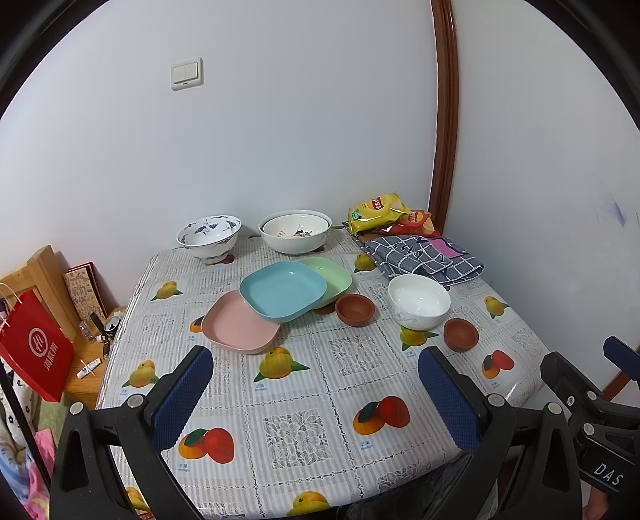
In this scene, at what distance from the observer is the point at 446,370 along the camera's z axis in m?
0.087

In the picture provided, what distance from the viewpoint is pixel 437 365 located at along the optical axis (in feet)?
0.302

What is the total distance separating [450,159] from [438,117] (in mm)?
159

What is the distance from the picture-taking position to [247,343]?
15.76 inches

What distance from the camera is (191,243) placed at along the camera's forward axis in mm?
616

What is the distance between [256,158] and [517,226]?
76.2 cm

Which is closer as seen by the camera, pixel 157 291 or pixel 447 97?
pixel 157 291

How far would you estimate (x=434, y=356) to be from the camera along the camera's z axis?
0.319ft

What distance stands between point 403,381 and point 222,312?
1.140ft

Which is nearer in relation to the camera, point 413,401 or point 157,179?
point 413,401

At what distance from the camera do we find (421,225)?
66.1 cm

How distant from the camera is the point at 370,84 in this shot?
0.553m

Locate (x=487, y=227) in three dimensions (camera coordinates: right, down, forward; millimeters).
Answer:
(536, -160, 627)

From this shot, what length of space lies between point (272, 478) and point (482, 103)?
39.13 inches

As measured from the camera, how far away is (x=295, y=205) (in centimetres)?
72.8

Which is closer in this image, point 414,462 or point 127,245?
point 414,462

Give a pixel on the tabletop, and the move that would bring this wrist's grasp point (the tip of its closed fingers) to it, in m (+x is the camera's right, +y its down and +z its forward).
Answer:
[320,400], offset (0.006, 0.138, 0.189)

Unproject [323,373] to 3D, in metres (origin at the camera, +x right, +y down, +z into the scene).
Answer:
(0.011, 0.145, 0.358)
